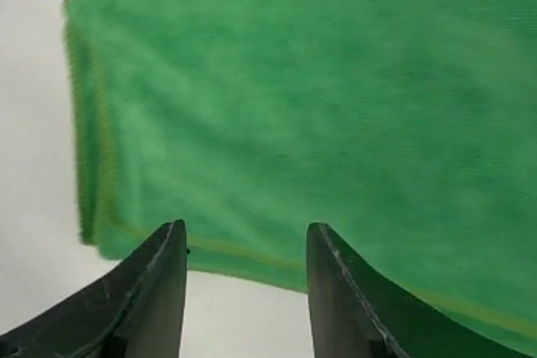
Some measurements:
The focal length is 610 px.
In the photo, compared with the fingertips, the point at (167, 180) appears higher.
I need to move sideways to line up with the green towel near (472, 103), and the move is 8 cm right.
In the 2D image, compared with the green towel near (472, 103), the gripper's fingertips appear lower.
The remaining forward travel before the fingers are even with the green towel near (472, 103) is 7 cm.
